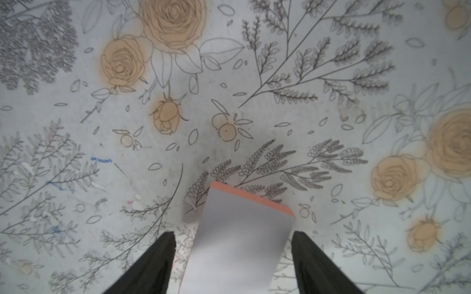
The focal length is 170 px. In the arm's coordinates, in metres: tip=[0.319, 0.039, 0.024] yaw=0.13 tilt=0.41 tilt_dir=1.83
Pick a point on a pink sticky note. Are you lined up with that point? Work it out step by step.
Pink sticky note: pixel (246, 225)
Spot straight below the gripper: (234, 239)
Gap right in the picture ≈ 0.007 m
Gap up in the picture ≈ 0.008 m
Picture right, in the arm's axes = (cos(yaw), sin(yaw)) = (cos(0.13), sin(0.13)) = (0.992, 0.130)
Picture up, in the arm's axes = (-sin(yaw), cos(yaw)) = (-0.130, 0.992)
Move = gap right × picture right + gap up × picture up = 0.007 × (0.992, 0.130) + 0.008 × (-0.130, 0.992) = (0.006, 0.009) m
Target = tip + move = (0.319, 0.039) + (0.006, 0.009) = (0.325, 0.048) m
Distance to move = √(0.006² + 0.009²) = 0.011 m
Lined up (within 0.02 m)? 0.011 < 0.02, so yes
